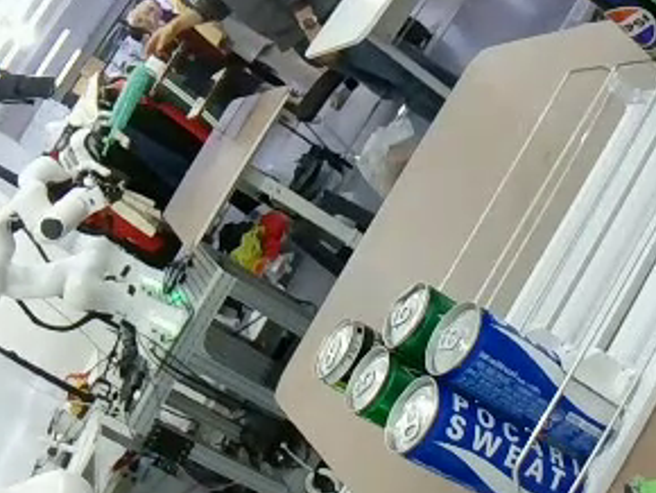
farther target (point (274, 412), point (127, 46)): point (127, 46)
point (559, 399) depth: 49 centimetres
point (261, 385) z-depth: 290 centimetres
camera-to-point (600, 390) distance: 52 centimetres
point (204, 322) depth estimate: 258 centimetres
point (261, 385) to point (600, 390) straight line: 245 centimetres
